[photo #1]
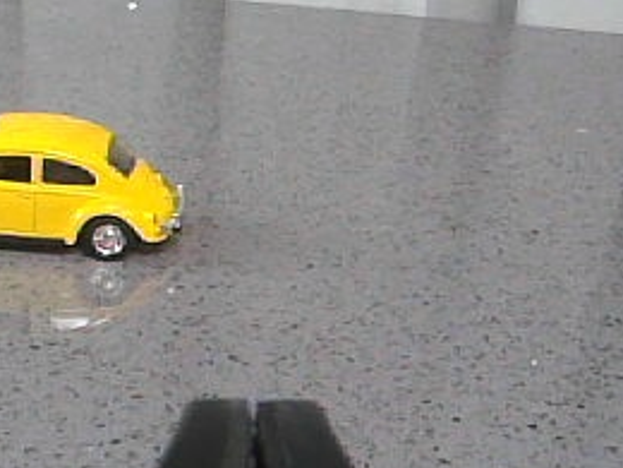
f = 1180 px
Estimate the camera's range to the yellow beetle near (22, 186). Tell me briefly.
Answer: 0.399m, roughly.
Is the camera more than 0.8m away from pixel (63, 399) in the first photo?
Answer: no
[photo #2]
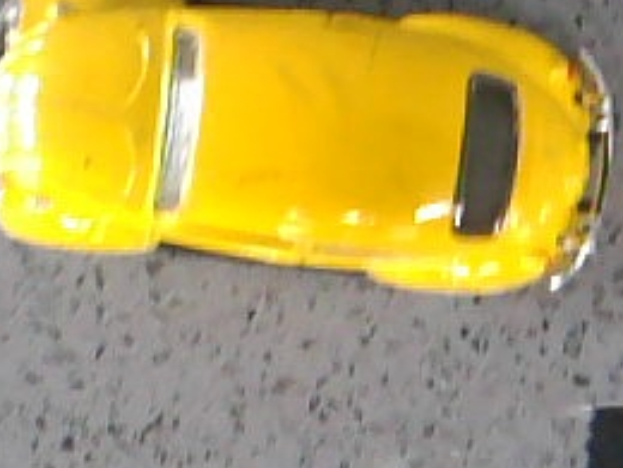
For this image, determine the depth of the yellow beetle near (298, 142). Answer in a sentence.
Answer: That's 0.182m.
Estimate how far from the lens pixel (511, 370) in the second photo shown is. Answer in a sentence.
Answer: I'd say 0.221m.
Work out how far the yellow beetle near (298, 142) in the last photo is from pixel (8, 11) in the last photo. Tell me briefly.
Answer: Looks like 0.061m.
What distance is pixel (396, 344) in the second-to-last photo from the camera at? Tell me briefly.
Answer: Roughly 0.379m.
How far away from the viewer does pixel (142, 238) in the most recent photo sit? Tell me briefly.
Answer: Depth: 0.196m.
